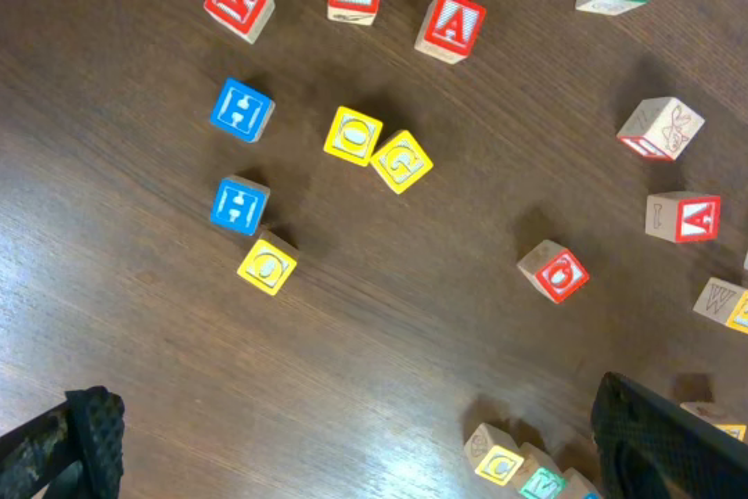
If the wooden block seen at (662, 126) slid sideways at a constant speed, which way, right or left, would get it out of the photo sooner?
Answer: Right
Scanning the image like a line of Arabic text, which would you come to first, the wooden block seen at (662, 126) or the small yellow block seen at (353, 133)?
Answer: The wooden block
